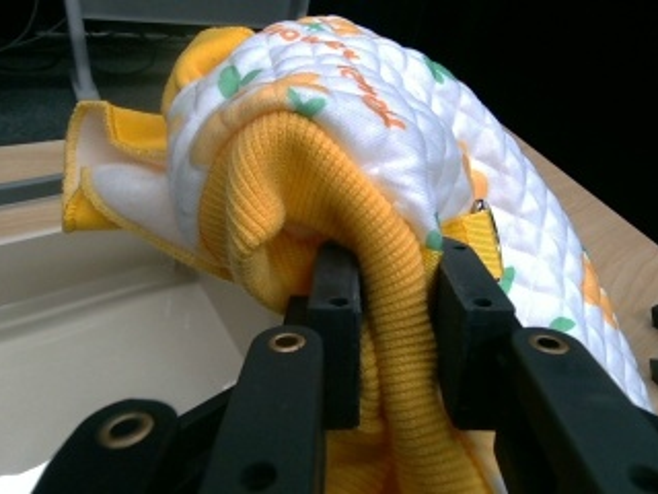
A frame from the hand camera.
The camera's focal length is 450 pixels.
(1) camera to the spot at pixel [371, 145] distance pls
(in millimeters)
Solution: Approx. 86mm
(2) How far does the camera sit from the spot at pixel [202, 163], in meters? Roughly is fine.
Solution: Approx. 0.10m
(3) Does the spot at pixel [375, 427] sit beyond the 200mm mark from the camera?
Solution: No
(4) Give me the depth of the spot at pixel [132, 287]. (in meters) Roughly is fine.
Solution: Approx. 0.30m
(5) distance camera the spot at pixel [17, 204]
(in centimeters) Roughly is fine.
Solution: Approx. 23cm
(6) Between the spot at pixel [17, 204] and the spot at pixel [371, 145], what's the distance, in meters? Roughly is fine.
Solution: Approx. 0.22m
